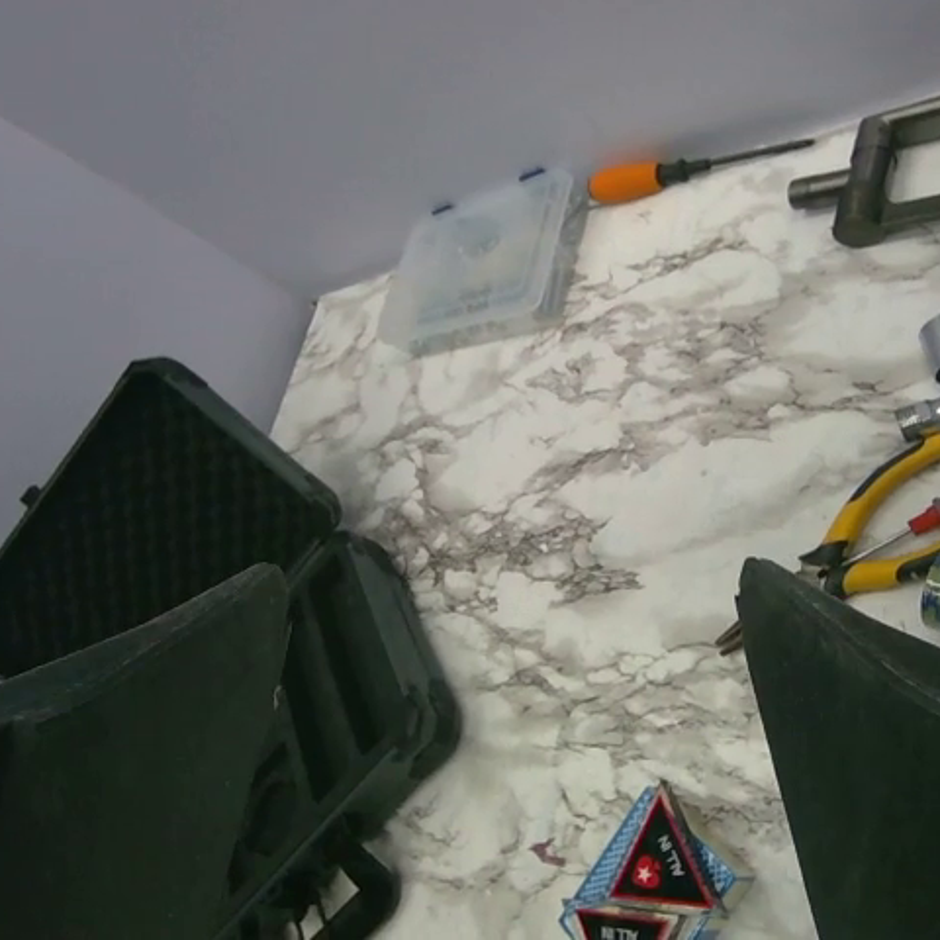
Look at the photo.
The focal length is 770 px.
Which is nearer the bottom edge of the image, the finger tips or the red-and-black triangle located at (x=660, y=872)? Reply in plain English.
The red-and-black triangle located at (x=660, y=872) is nearer the bottom of the image than the finger tips.
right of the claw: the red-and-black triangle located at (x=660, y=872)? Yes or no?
Yes
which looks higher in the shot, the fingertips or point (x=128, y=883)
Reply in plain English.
In the shot, the fingertips appear higher than point (x=128, y=883).
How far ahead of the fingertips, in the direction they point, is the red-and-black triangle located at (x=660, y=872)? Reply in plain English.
In the pointing direction, the distance still to close between the jaws and the red-and-black triangle located at (x=660, y=872) is 1.3 cm.
